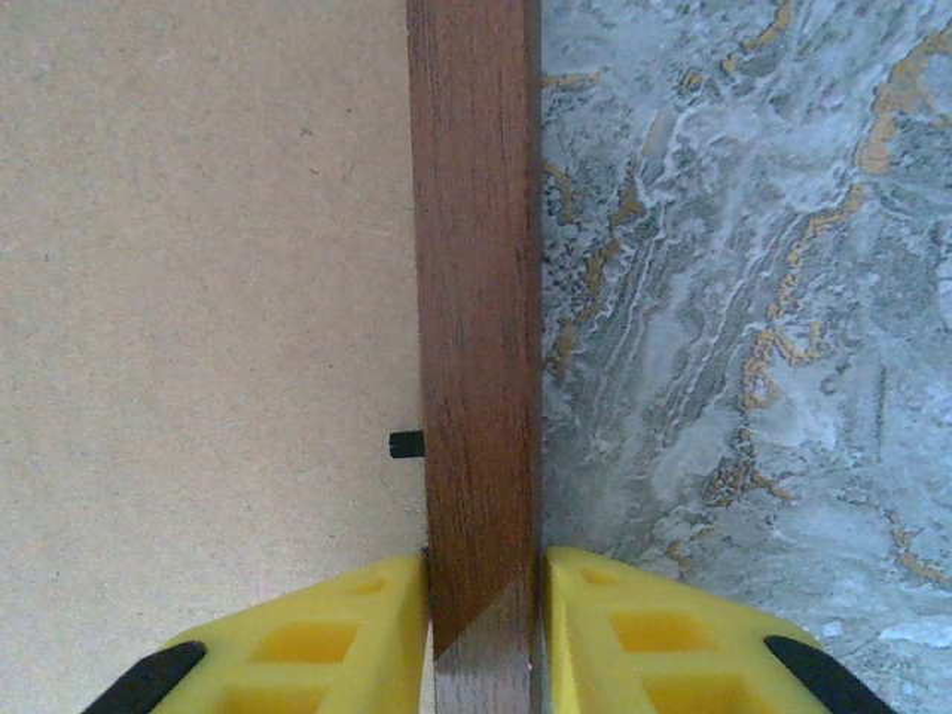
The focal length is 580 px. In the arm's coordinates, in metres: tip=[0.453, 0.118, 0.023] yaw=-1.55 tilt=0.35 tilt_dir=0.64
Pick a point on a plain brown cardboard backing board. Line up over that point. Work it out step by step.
Plain brown cardboard backing board: pixel (210, 371)
Where the gripper would land: (484, 577)
Gap right in the picture ≈ -0.049 m
Gap up in the picture ≈ 0.032 m
Picture right, in the arm's axes = (cos(yaw), sin(yaw)) = (cos(-1.55), sin(-1.55)) = (0.021, -1.000)
Picture up, in the arm's axes = (-sin(yaw), cos(yaw)) = (1.000, 0.021)
Move = gap right · picture right + gap up · picture up = -0.049 · (0.021, -1.000) + 0.032 · (1.000, 0.021) = (0.031, 0.050) m
Target = tip + move = (0.453, 0.118) + (0.031, 0.050) = (0.484, 0.168) m
Distance to move = √(0.031² + 0.050²) = 0.059 m
Lined up before moving (within 0.02 m)? 0.059 ≥ 0.02, so no
